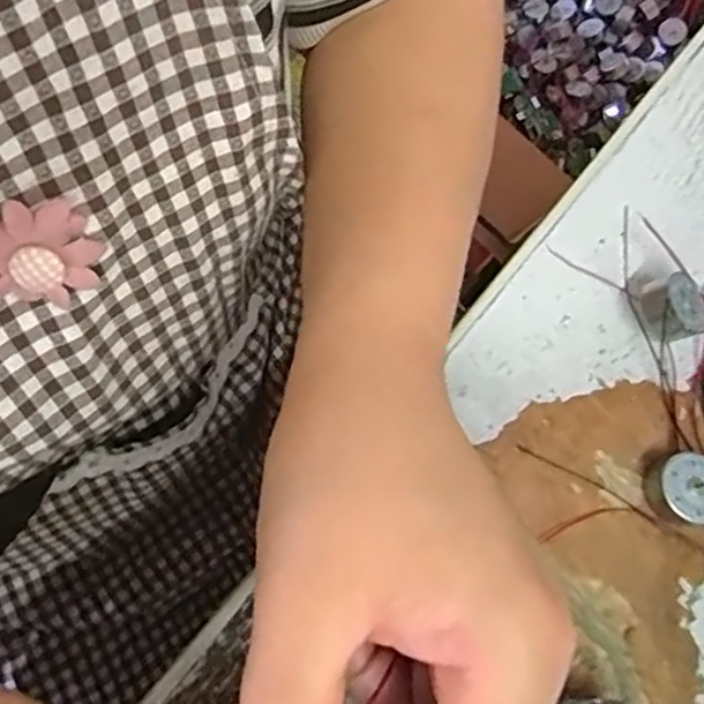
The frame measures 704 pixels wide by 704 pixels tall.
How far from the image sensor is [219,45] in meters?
0.188

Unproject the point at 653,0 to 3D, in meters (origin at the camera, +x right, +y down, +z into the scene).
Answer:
(0.289, -0.338, 0.677)

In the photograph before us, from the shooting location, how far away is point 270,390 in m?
0.404

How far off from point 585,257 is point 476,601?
17.6cm

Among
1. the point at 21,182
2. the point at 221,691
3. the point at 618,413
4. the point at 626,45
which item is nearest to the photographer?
the point at 21,182

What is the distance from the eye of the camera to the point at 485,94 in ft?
0.884

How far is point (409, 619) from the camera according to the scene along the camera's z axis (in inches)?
6.17

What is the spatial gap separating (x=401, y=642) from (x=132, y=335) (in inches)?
5.15

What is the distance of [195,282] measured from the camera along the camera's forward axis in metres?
0.236

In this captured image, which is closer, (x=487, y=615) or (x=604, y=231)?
(x=487, y=615)

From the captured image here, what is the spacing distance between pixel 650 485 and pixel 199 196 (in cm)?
18.7

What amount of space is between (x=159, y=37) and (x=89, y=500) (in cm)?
25.3

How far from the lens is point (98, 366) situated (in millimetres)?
229

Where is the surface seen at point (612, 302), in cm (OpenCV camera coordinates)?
(10.1, -2.0, 28.5)

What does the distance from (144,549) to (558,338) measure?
28.6 centimetres

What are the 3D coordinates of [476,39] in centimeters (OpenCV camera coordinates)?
(4.9, -12.3, 27.5)

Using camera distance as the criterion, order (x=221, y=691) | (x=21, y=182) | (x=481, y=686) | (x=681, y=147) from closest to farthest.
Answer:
(x=481, y=686) → (x=21, y=182) → (x=221, y=691) → (x=681, y=147)

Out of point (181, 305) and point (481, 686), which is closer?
point (481, 686)

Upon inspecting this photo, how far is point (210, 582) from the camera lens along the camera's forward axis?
1.436ft

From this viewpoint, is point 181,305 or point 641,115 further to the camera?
point 641,115

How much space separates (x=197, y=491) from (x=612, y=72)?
20.92 inches

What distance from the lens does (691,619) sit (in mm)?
255

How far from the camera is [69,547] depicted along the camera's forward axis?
391 mm
